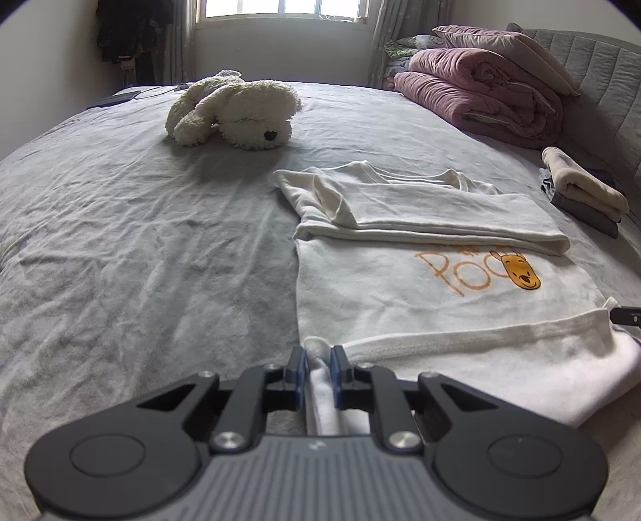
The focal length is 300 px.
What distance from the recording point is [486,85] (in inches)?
27.58

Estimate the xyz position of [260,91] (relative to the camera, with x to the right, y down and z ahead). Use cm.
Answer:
(-8.2, -28.0, 37.1)

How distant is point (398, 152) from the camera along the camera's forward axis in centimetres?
46.9

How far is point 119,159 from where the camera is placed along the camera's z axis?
37.9 centimetres

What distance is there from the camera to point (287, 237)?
0.254m

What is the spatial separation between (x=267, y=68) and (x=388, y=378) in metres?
2.540

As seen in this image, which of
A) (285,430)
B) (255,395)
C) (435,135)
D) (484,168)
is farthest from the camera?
(435,135)

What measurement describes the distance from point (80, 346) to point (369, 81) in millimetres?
2393

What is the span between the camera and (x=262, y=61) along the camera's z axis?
1871 millimetres

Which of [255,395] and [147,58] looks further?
[147,58]

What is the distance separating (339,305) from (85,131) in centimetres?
90.4

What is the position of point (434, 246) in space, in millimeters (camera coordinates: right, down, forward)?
(111, -33, 262)

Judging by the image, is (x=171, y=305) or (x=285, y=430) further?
(x=171, y=305)

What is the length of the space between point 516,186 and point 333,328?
490 mm

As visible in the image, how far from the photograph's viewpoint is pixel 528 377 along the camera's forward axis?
16.0 centimetres

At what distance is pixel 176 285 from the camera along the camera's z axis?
0.199 m

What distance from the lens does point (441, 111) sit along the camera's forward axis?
81.6 cm
